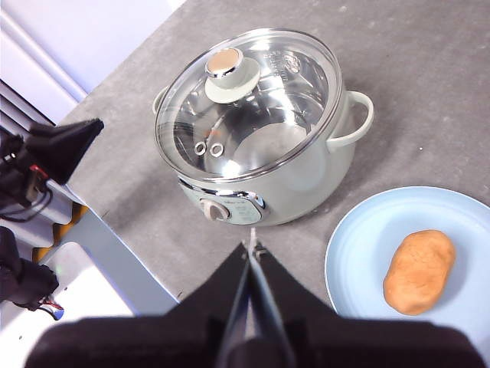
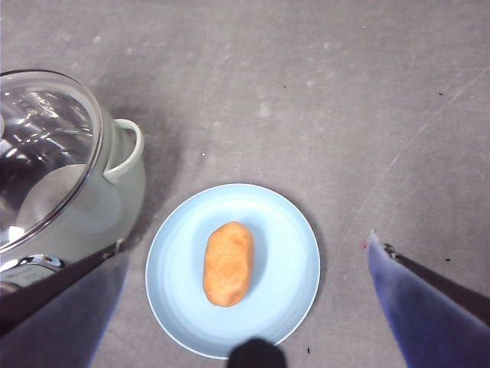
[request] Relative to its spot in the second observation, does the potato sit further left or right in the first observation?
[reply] right
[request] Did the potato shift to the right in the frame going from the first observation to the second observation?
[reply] no
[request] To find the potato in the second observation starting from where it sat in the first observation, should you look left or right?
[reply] left
